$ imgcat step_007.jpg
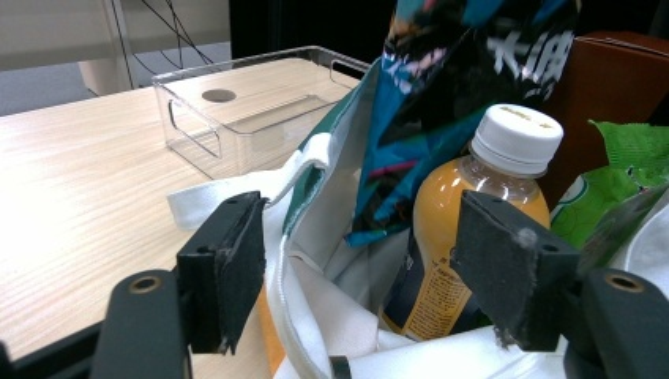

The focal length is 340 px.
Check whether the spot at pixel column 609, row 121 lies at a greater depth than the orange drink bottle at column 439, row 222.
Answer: yep
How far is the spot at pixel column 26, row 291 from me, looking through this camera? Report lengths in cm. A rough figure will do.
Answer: 23 cm
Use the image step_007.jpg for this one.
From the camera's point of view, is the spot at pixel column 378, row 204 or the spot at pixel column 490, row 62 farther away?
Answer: the spot at pixel column 378, row 204
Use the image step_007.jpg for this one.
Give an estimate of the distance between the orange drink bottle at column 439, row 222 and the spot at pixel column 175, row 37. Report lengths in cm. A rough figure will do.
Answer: 173 cm
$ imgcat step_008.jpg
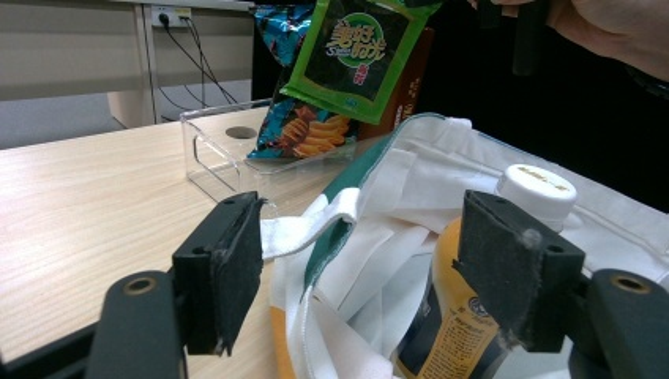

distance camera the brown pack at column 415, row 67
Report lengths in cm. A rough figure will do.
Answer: 40 cm
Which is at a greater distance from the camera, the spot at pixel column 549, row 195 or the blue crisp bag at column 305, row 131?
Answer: the blue crisp bag at column 305, row 131
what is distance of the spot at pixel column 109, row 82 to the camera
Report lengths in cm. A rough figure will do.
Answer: 140 cm
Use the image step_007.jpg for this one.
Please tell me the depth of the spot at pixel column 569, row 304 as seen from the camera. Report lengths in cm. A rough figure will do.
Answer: 6 cm
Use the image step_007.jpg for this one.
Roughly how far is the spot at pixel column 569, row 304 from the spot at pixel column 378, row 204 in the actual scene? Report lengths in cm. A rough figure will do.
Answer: 14 cm
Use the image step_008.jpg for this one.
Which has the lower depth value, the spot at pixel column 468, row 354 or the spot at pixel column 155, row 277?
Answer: the spot at pixel column 155, row 277
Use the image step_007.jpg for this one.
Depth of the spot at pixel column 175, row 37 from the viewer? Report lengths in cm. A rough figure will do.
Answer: 154 cm
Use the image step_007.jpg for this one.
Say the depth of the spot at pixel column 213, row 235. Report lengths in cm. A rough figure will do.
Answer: 7 cm
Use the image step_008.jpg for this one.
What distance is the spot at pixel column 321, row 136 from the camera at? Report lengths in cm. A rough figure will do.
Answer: 43 cm
